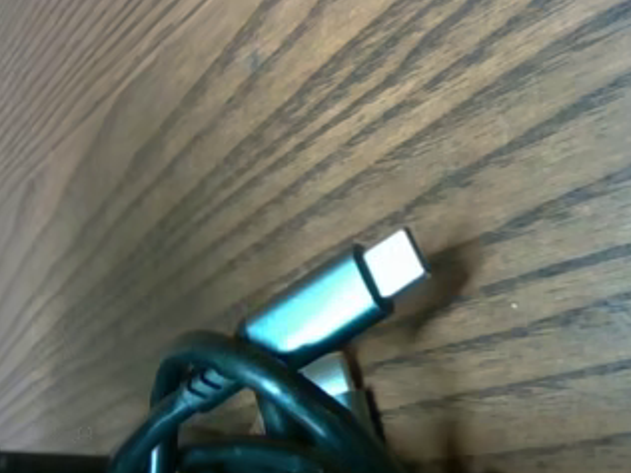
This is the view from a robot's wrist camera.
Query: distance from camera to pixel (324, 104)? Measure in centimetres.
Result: Pixel (324, 104) sits about 11.9 centimetres away.
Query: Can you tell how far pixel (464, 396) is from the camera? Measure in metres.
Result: It's about 0.095 metres away.
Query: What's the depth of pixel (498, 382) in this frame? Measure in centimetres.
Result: It's about 9.0 centimetres away.
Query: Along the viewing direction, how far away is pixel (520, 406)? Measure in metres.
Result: Somewhere near 0.087 metres.
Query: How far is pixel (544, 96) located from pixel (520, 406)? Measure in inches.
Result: 1.7 inches or so.
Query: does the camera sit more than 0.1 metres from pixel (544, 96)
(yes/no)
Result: No.
